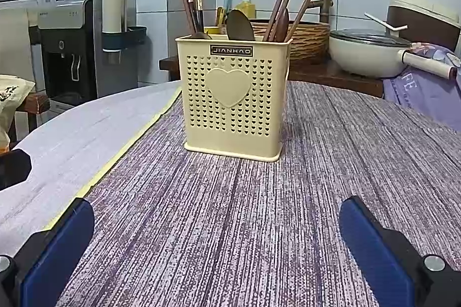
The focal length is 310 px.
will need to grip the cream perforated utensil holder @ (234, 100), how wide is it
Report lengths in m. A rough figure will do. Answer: 0.13 m
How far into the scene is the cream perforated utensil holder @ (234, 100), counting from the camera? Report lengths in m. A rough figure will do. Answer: 0.38 m
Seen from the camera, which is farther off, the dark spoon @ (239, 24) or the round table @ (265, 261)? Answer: the dark spoon
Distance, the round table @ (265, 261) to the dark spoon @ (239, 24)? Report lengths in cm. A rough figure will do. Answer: 30 cm
